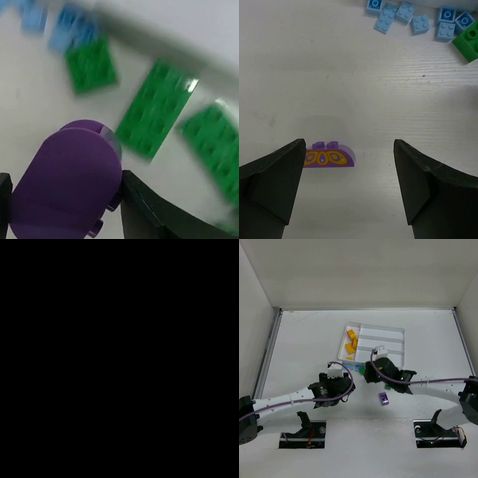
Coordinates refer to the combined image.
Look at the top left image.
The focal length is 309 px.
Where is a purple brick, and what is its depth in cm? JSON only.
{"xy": [65, 210], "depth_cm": 13.5}
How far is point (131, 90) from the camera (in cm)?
21.6
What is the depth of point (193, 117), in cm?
19.8
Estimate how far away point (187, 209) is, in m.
0.207
